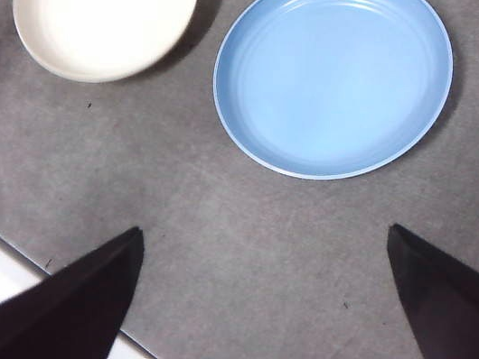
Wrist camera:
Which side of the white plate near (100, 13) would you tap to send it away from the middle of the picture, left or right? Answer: right
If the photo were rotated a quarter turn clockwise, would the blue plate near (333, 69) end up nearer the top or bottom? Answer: bottom
